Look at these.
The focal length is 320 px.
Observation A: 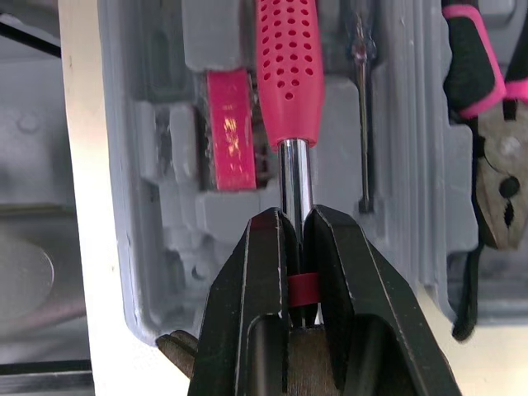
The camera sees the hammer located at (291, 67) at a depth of 9.6 cm.
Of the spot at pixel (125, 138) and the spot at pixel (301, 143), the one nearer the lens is the spot at pixel (301, 143).
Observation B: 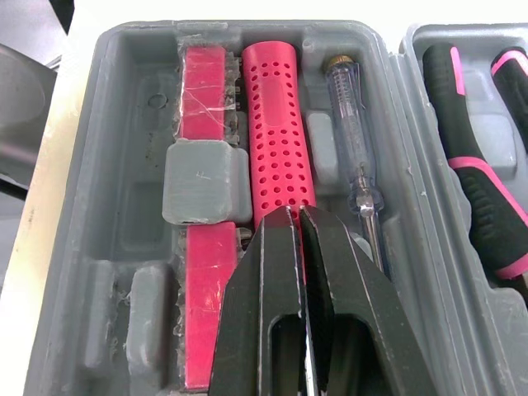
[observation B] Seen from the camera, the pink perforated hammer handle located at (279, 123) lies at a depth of 11.7 cm.
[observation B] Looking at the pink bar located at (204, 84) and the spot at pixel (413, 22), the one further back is the spot at pixel (413, 22).
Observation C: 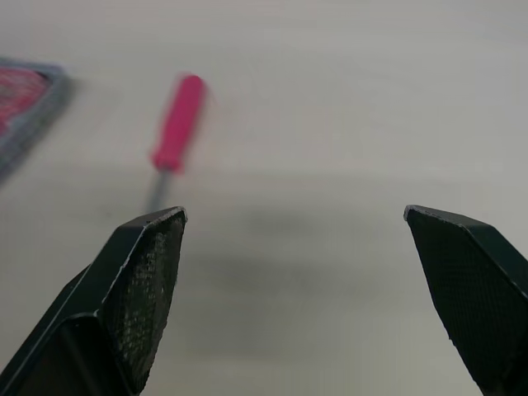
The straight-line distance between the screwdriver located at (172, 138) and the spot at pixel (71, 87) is 11.1 cm.
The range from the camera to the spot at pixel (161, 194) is 18.8 cm.
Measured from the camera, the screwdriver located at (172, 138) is 20.9 cm away.
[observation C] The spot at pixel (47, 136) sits 21.8 cm from the camera.
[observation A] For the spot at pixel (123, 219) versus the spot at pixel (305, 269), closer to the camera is the spot at pixel (305, 269).
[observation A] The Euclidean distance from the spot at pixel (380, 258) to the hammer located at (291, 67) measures 6.1 cm.
